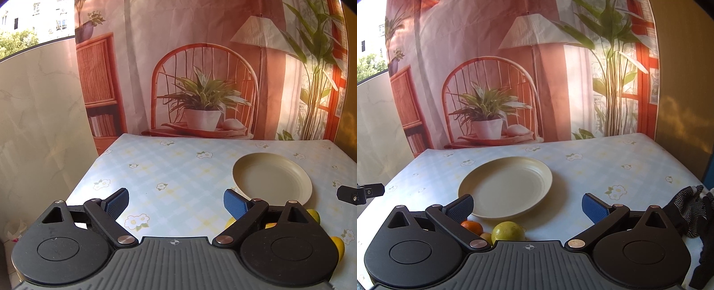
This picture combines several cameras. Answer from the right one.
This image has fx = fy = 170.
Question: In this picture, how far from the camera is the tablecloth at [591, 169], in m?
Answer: I'd estimate 0.362 m.

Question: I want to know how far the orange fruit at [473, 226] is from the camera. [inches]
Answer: Somewhere near 9.0 in.

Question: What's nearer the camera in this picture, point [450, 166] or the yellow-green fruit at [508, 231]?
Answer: The yellow-green fruit at [508, 231].

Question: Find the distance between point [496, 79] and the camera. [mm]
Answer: Roughly 549 mm from the viewpoint.

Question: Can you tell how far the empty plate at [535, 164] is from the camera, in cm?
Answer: Its depth is about 37.7 cm.

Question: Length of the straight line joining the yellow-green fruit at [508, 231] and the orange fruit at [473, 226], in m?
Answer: About 0.063 m.

